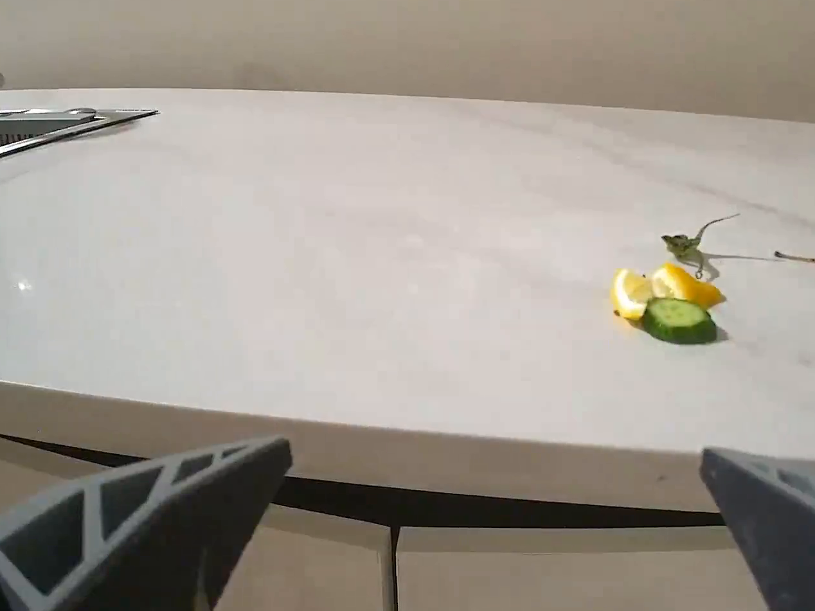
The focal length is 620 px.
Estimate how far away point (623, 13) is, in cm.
103.5
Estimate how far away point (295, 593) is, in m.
0.173
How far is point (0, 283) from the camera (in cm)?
25.1
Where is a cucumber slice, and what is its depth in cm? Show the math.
Position in the image: (674, 320)
Endpoints: (643, 316), (715, 325)
Size in the image = sqrt((715 - 643)^2 + (325 - 316)^2) = 73 px
Real size ≈ 2.7 cm
Distance from the camera = focal length * real size / size in the image = 620 * 2.7 / 73 = 22.9 cm
